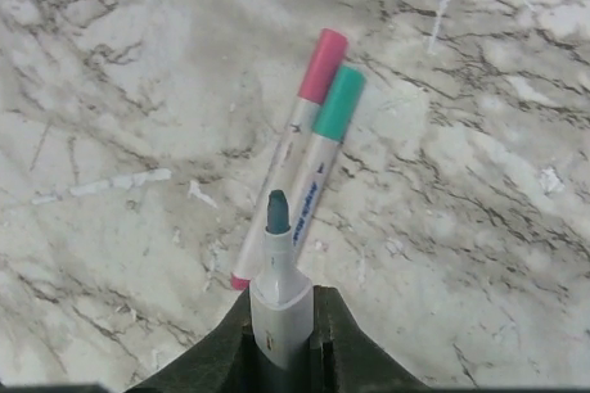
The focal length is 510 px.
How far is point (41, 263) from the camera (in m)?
0.282
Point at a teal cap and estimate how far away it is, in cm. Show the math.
Position in the image: (333, 118)
Opposite edges: (326, 136), (354, 70)
Apparent span = √((354 − 326)² + (136 − 70)²) = 72 px
True span ≈ 3.0 cm
Distance = focal length × true span ÷ apparent span = 510 × 3.0 ÷ 72 = 21.2 cm
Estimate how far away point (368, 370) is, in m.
0.085
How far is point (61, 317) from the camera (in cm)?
28.2
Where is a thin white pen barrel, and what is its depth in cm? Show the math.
Position in the image: (288, 153)
Opposite edges: (243, 279), (307, 100)
Apparent span = √((307 − 243)² + (279 − 100)²) = 190 px
True span ≈ 8.7 cm
Distance = focal length × true span ÷ apparent span = 510 × 8.7 ÷ 190 = 23.4 cm
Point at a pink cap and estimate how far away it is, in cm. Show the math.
Position in the image: (330, 48)
Opposite edges: (310, 100), (337, 32)
Apparent span = √((337 − 310)² + (100 − 32)²) = 73 px
True span ≈ 3.1 cm
Distance = focal length × true span ÷ apparent span = 510 × 3.1 ÷ 73 = 21.7 cm
